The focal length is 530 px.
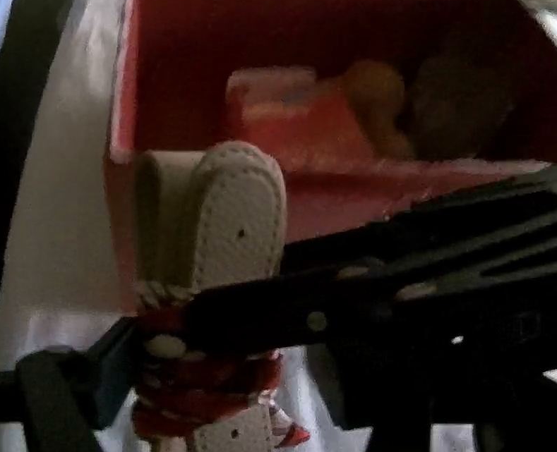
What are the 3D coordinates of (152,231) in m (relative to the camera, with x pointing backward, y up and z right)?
(-0.150, -0.002, -0.036)

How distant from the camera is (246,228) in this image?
14.7cm

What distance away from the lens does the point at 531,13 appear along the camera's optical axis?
13.58 inches

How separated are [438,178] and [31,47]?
75.9cm

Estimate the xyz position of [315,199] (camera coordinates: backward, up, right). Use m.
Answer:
(-0.223, 0.011, 0.016)

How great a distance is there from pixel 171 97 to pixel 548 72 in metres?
0.291

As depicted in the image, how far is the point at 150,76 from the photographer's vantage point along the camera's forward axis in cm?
38.5

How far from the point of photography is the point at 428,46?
397 mm

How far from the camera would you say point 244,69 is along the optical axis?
0.394 m

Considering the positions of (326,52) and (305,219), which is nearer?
(305,219)

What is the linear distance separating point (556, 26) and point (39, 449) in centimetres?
78.3

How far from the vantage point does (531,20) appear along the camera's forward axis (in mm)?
347

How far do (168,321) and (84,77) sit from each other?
0.346 meters

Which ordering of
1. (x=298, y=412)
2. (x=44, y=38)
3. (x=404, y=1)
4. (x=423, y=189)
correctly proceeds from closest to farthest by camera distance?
(x=423, y=189) → (x=298, y=412) → (x=404, y=1) → (x=44, y=38)

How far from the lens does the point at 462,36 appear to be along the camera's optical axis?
1.285ft

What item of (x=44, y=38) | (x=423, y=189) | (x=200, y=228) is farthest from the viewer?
(x=44, y=38)

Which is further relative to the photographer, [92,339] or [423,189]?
[92,339]

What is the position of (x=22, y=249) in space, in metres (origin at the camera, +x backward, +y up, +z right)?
(-0.310, -0.017, -0.164)

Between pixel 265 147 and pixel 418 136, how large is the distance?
0.129 metres

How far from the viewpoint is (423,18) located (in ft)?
1.229

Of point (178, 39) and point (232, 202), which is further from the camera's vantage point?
point (178, 39)

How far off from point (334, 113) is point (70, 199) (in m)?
0.192

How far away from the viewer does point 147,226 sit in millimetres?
151
